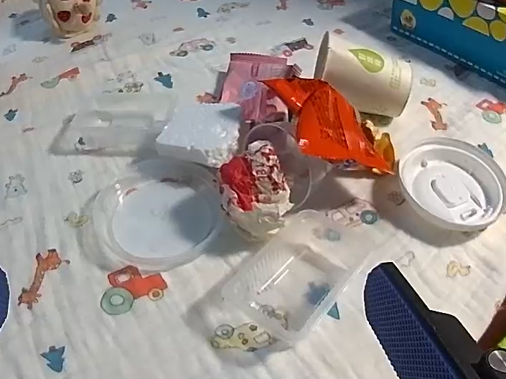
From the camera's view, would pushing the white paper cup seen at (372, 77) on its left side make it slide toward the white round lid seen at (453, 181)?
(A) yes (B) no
(A)
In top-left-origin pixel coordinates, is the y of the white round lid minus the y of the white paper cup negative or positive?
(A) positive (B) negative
(A)
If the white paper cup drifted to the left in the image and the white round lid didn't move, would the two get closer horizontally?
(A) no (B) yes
(A)
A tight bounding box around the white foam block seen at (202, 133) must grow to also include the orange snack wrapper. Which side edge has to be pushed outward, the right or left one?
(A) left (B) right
(B)
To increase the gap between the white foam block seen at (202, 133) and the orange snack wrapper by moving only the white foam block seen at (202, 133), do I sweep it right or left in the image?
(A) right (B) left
(B)
